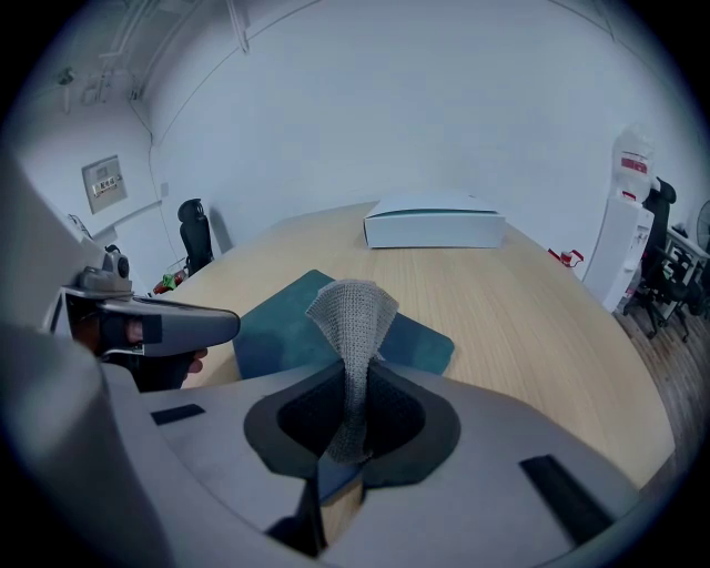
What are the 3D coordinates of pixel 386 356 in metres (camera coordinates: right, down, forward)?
(0.023, 0.059, 0.115)

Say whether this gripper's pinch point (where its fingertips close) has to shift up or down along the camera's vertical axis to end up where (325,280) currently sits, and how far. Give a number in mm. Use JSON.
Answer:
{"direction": "up", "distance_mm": 49}

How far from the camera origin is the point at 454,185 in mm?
716

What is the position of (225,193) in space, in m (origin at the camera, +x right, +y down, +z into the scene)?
(-1.068, -0.686, 1.099)

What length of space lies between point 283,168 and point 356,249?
94.3 centimetres

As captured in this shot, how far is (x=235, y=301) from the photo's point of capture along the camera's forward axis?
26.5cm

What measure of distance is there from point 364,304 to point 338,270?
181mm

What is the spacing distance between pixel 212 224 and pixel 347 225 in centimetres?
165.1

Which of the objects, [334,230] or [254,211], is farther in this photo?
[254,211]

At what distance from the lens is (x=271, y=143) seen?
81.9 centimetres

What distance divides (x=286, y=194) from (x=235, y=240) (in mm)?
769

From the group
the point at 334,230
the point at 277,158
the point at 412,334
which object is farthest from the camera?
the point at 277,158

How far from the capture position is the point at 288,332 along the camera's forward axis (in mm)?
156

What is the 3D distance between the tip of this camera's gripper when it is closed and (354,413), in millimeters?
37

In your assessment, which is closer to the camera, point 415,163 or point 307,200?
point 415,163

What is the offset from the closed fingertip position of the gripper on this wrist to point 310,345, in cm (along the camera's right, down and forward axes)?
(-3.3, 0.7, 3.1)

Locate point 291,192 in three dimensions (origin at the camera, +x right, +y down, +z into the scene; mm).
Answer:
(-410, -539, 971)

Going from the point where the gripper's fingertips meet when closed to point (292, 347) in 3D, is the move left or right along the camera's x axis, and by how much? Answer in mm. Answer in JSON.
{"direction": "left", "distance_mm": 50}

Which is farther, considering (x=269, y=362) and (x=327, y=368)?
(x=269, y=362)

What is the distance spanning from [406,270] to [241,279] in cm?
35.5

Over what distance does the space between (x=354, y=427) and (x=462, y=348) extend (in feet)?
0.34

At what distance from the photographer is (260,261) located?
0.42 metres

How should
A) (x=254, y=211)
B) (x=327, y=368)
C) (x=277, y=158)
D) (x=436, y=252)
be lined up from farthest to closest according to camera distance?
(x=254, y=211) → (x=277, y=158) → (x=436, y=252) → (x=327, y=368)

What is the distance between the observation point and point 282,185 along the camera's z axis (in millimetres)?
960

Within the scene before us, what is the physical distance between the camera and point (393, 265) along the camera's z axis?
10.04 inches

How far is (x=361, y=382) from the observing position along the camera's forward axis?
0.283ft

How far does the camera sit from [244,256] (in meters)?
0.50
